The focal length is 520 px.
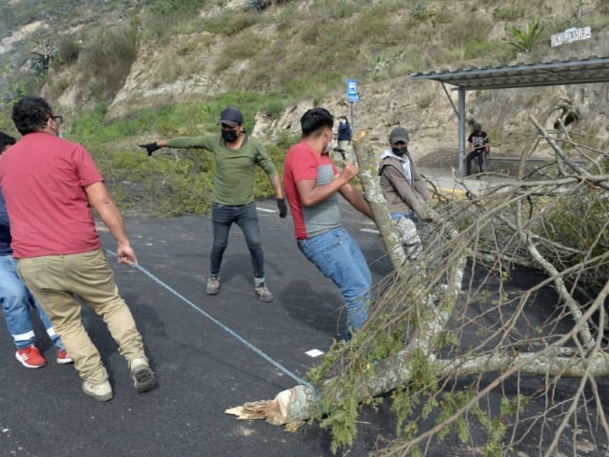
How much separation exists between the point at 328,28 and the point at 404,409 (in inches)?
1061

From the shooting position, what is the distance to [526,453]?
262cm

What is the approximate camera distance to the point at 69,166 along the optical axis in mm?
2946

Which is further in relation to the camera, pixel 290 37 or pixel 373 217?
pixel 290 37

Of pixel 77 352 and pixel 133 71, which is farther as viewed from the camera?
pixel 133 71

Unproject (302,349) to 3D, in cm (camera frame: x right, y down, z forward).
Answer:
(-2, 92, 395)

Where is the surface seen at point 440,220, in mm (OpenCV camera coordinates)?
(707, -44, 2708)

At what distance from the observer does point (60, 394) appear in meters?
3.28

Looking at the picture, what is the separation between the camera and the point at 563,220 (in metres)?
4.76

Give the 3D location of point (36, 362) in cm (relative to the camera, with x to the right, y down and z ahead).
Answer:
(-188, 94, 364)

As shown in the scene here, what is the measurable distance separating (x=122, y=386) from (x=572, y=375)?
2682mm

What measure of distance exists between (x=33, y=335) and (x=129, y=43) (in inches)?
1407

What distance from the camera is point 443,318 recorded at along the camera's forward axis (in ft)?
8.88

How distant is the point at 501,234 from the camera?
5.55 metres

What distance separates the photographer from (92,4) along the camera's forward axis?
68.0m

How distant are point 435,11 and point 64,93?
2776cm

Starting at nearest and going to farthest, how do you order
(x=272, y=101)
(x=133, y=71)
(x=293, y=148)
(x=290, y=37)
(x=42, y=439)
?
(x=42, y=439) → (x=293, y=148) → (x=272, y=101) → (x=290, y=37) → (x=133, y=71)

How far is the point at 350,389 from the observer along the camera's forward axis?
7.97 feet

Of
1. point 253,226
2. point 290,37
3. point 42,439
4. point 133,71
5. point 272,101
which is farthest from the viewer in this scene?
point 133,71

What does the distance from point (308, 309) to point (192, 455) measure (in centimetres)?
231

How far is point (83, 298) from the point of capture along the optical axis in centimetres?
313

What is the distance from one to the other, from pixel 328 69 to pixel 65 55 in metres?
24.0

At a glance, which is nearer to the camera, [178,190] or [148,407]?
[148,407]
